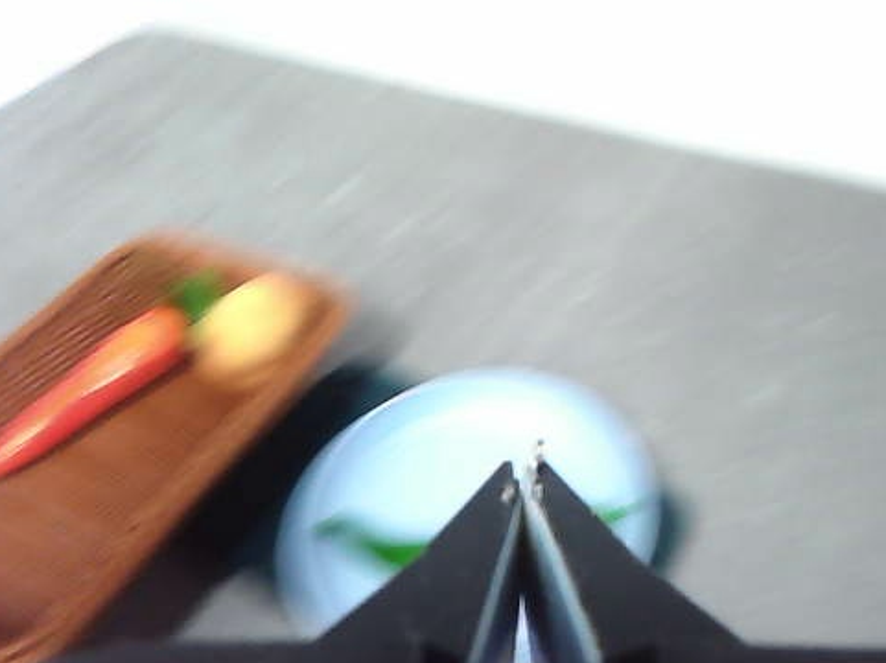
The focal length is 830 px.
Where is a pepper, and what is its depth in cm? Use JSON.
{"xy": [146, 345], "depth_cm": 54.6}
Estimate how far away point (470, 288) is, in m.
0.646
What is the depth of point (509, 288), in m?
0.643
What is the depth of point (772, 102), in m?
0.703
